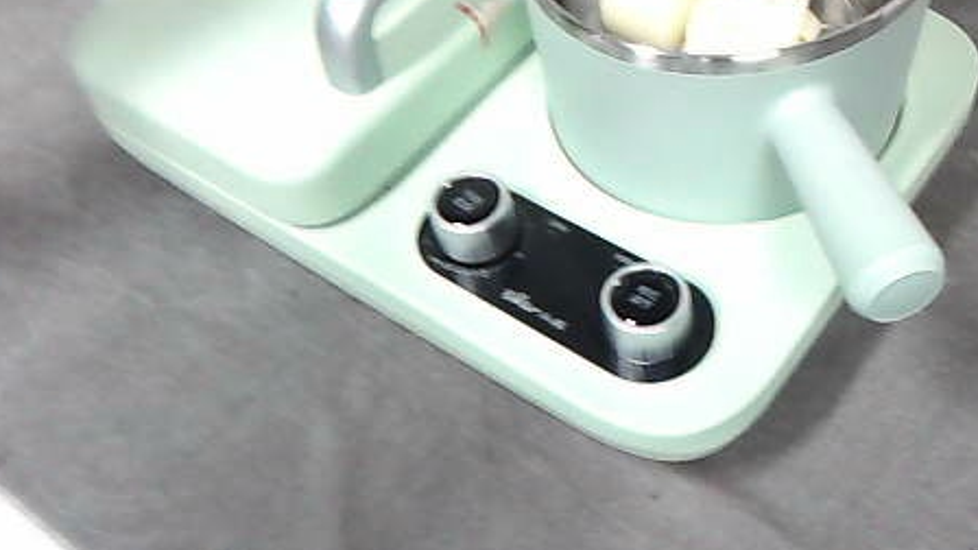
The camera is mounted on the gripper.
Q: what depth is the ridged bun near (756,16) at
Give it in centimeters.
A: I'd say 37.7 cm.
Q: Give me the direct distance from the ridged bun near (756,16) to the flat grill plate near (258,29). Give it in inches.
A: Just about 8.5 in.
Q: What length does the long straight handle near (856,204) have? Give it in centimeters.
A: Roughly 8.6 cm.
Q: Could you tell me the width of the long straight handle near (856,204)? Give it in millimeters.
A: Around 27 mm, I'd say.
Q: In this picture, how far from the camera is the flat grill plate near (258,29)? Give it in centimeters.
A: Depth: 43.3 cm.
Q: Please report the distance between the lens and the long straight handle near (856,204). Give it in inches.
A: Around 12.4 in.
